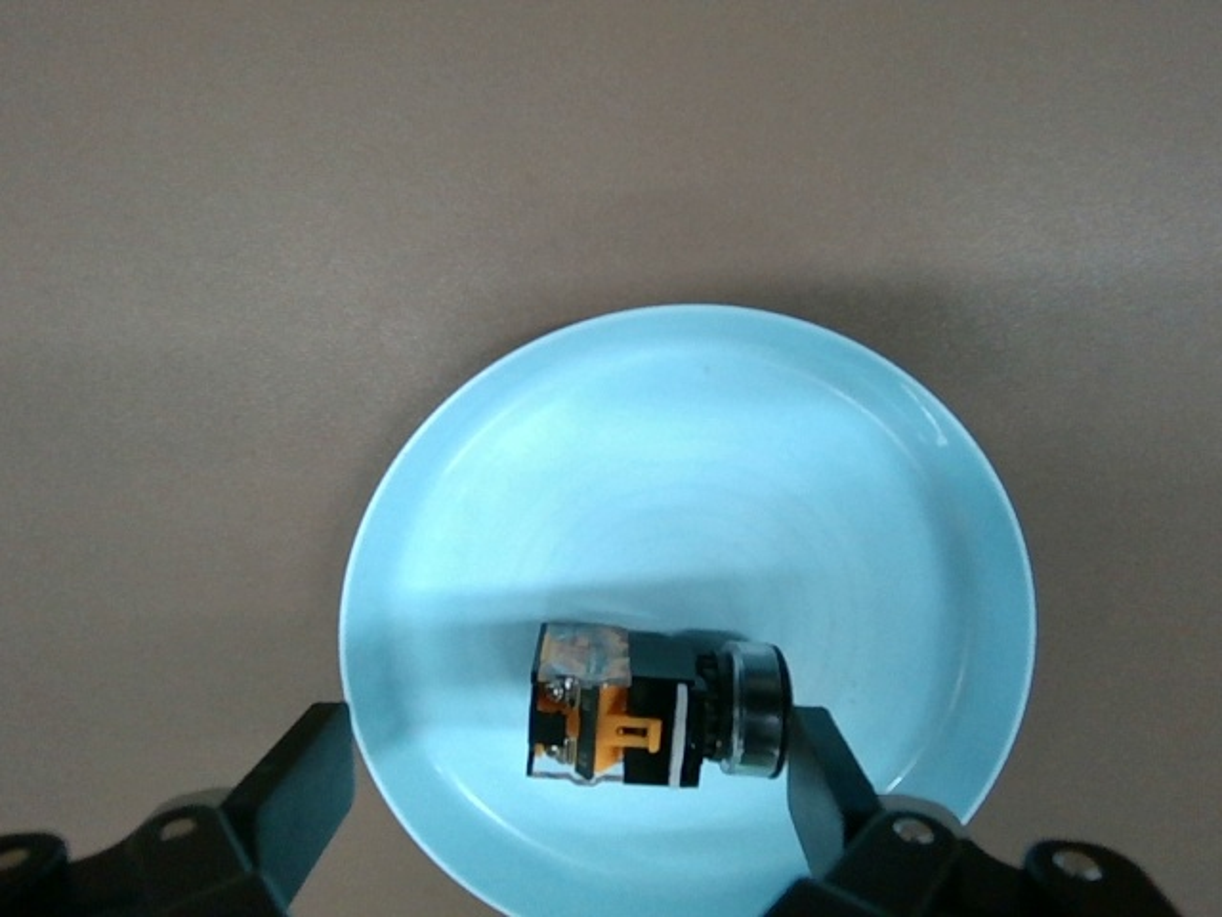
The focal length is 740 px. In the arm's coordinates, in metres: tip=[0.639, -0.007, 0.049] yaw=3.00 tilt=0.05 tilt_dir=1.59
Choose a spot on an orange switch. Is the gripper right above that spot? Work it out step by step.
Orange switch: at (638, 711)
Going straight down, the gripper lands at: (574, 707)
Offset right in the picture ≈ 0.015 m
Offset up in the picture ≈ -0.002 m
Picture right, in the arm's axes = (cos(yaw), sin(yaw)) = (cos(3.00), sin(3.00)) = (-0.990, 0.141)
Picture up, in the arm's axes = (-sin(yaw), cos(yaw)) = (-0.141, -0.990)
Move = offset right × picture right + offset up × picture up = 0.015 × (-0.990, 0.141) + (-0.002) × (-0.141, -0.990) = (-0.015, 0.004) m
Goal = tip + move = (0.639, -0.007) + (-0.015, 0.004) = (0.624, -0.003) m
Distance to move = √((-0.015)² + 0.004²) = 0.016 m
Lined up (within 0.02 m)? 0.016 < 0.02, so yes
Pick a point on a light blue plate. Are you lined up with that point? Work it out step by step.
Light blue plate: at (688, 459)
Going straight down, the gripper lands at: (574, 707)
Offset right in the picture ≈ 0.031 m
Offset up in the picture ≈ 0.058 m
Picture right, in the arm's axes = (cos(yaw), sin(yaw)) = (cos(3.00), sin(3.00)) = (-0.990, 0.141)
Picture up, in the arm's axes = (-sin(yaw), cos(yaw)) = (-0.141, -0.990)
Move = offset right × picture right + offset up × picture up = 0.031 × (-0.990, 0.141) + 0.058 × (-0.141, -0.990) = (-0.039, -0.053) m
Goal = tip + move = (0.639, -0.007) + (-0.039, -0.053) = (0.600, -0.060) m
Distance to move = √((-0.039)² + (-0.053)²) = 0.066 m
Lined up (within 0.02 m)? 0.066 ≥ 0.02, so no
